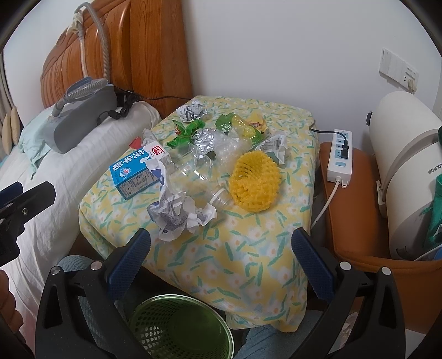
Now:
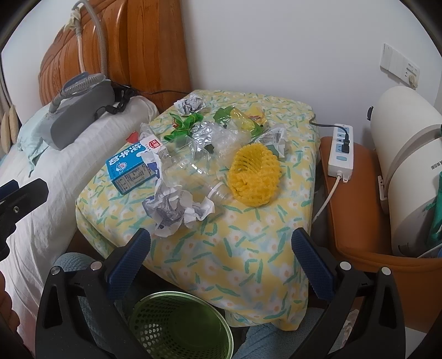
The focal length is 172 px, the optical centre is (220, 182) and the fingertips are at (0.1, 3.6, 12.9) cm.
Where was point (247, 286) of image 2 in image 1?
[247, 289]
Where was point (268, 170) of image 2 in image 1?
[268, 177]
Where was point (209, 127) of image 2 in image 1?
[211, 134]
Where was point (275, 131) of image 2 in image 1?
[275, 138]
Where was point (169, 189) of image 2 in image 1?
[173, 195]
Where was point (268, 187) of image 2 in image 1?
[268, 193]
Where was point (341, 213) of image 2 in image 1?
[340, 217]
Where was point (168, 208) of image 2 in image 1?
[172, 214]
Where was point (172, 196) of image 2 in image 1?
[176, 202]
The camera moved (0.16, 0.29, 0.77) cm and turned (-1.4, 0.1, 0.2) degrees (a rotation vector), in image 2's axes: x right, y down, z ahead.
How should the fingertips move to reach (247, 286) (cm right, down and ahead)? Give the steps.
Match in image 1: (247, 289)
Lens distortion: too large to triangulate
Estimated depth ≈ 16.2 cm
Right of the camera ≈ 3.0 cm
Down from the camera ≈ 11.5 cm
Offset = (right, down, depth) - fingertips = (3.0, 11.5, 16.2) - (0.1, 3.6, 12.9) = (2.9, 7.9, 3.3) cm
Is that point where the fingertips would close? no
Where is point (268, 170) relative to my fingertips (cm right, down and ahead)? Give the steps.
Match in image 1: (268, 177)
Lens distortion: small
Without the rotation = (268, 177) rotated by (1.4, -0.1, -0.2) degrees = (268, 173)
Shift in y = 173 - 170 = 3 px, too small to triangulate
Estimated depth ≈ 20.4 cm
Right of the camera ≈ 5.9 cm
Down from the camera ≈ -1.5 cm
Offset = (right, down, depth) - fingertips = (5.9, -1.5, 20.4) - (0.1, 3.6, 12.9) = (5.8, -5.1, 7.5) cm
Is that point where the fingertips would close? no
